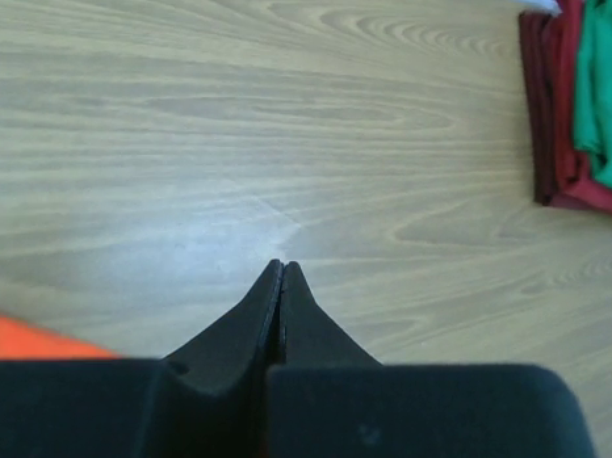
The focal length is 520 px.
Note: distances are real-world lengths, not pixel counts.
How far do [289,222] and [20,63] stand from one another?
0.188 meters

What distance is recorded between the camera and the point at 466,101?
47.4cm

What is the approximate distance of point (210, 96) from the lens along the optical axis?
331 mm

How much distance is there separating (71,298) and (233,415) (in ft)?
0.865

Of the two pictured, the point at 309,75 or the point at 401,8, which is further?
the point at 401,8

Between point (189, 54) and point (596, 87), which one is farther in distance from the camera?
point (596, 87)

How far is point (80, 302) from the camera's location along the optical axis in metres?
0.283

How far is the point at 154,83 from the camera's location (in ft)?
1.021

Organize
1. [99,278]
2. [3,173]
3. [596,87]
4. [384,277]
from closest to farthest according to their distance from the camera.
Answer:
1. [3,173]
2. [99,278]
3. [384,277]
4. [596,87]

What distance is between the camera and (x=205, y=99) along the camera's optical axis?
1.081ft

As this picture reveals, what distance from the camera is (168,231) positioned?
31.2 cm

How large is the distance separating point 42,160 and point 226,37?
5.67 inches

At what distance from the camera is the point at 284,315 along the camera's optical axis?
4.00 inches

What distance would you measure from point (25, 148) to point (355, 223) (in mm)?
226

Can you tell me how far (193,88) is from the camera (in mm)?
325

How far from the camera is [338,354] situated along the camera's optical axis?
8.2 centimetres

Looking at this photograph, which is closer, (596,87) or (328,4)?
(328,4)

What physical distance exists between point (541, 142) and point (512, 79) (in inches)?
2.78

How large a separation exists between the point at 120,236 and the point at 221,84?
11.9 centimetres

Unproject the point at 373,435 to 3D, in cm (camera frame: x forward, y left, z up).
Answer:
(3.1, -0.4, -1.2)

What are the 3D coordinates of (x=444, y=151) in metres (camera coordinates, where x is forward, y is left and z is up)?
(0.452, -0.122, 0.069)

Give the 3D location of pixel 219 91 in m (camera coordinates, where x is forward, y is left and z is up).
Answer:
(0.335, 0.057, 0.091)

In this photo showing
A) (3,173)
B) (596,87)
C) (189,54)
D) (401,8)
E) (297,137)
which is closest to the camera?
(3,173)
